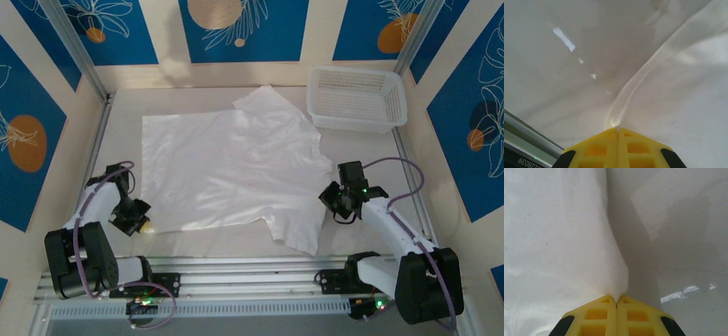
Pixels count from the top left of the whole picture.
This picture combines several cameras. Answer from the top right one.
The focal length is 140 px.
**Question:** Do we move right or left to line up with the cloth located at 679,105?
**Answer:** Right.

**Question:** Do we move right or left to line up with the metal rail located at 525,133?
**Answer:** Left.

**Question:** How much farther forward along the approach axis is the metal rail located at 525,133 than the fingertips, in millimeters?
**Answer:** Around 28 millimeters.

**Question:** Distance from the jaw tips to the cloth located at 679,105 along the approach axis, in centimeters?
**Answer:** Around 2.2 centimeters.

